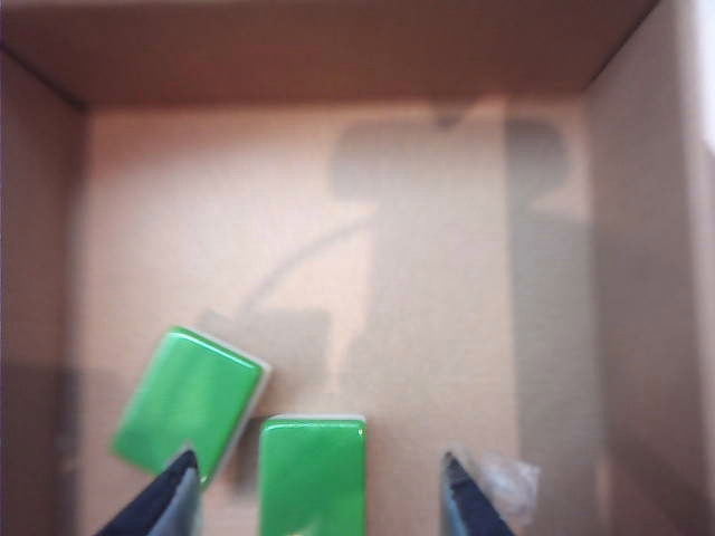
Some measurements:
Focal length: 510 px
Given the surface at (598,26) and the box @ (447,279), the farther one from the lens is the box @ (447,279).
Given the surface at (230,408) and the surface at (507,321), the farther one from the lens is the surface at (507,321).
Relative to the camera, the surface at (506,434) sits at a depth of 18 centimetres.
